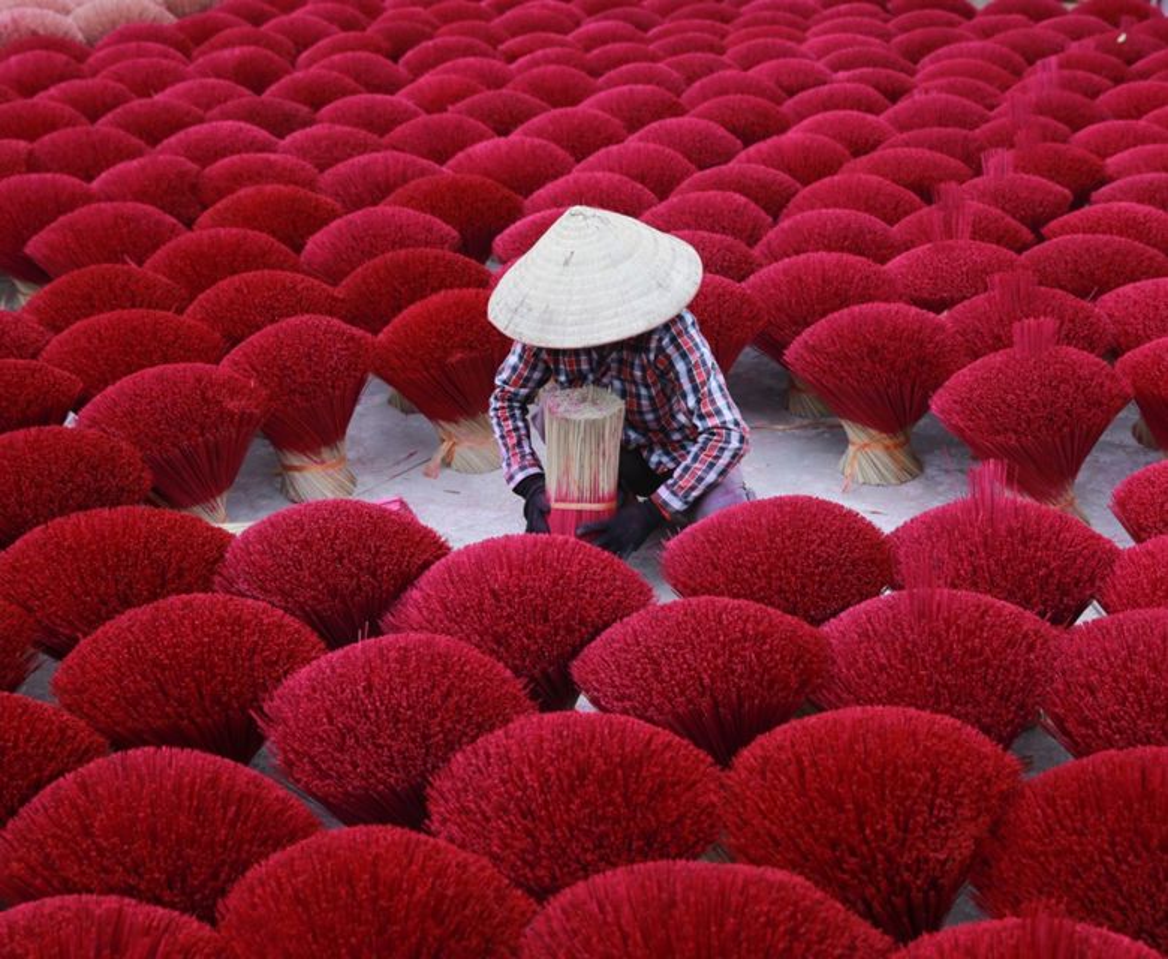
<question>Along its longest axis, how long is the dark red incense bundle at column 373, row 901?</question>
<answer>about 0.45m</answer>
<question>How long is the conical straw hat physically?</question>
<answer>about 0.44m</answer>
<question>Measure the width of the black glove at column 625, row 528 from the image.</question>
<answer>about 0.09m</answer>
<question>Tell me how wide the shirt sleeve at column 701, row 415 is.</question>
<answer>about 0.13m</answer>
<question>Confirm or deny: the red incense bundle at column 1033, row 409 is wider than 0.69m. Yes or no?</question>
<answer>no</answer>
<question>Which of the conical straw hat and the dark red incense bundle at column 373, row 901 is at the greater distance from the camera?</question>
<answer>the conical straw hat</answer>
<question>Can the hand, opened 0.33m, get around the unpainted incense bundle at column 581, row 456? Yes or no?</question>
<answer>yes</answer>
